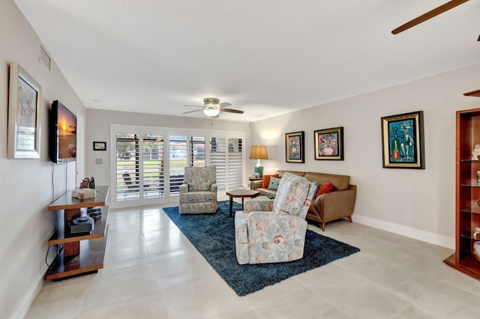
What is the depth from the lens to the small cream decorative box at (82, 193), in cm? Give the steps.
Opposite edges: (72, 194), (96, 193)
True span across the line of sight ≈ 28.4 cm
Span in pixels = √((96 − 72)² + (194 − 193)²) = 24 px
Focal length ≈ 220 px
Depth = focal length × true span ÷ span in pixels = 220 × 28.4 ÷ 24 = 260.3 cm
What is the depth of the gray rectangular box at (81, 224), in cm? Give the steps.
Opposite edges: (68, 224), (94, 224)
True span across the line of sight ≈ 27.5 cm
Span in pixels = 94 − 68 = 26 px
Depth = focal length × true span ÷ span in pixels = 220 × 27.5 ÷ 26 = 232.7 cm
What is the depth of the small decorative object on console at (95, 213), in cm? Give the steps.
Opposite edges: (87, 213), (102, 213)
True span across the line of sight ≈ 20.8 cm
Span in pixels = 102 − 87 = 15 px
Depth = focal length × true span ÷ span in pixels = 220 × 20.8 ÷ 15 = 305.1 cm
